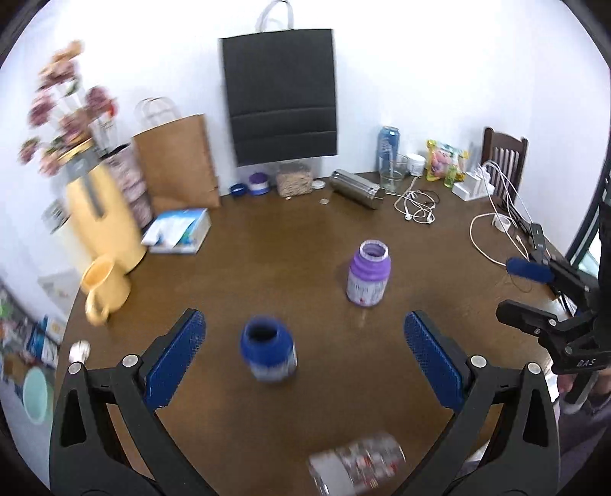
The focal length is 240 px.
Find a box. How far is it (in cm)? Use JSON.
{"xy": [180, 231], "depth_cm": 44.7}
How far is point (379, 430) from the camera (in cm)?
21.4
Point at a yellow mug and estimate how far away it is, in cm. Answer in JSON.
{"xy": [103, 290], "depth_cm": 32.1}
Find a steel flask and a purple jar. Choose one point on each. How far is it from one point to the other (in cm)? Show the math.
Steel flask: pixel (357, 189), depth ≈ 57.9 cm
Purple jar: pixel (369, 279), depth ≈ 32.1 cm
Gap across the image ≈ 19.5 cm
Depth gap = 57.9 - 32.1 = 25.8 cm
Total distance = √(gap across the image² + depth gap²) = √(19.5² + 25.8²) = 32.3 cm
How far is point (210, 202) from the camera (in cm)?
60.8
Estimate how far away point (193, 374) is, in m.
0.277
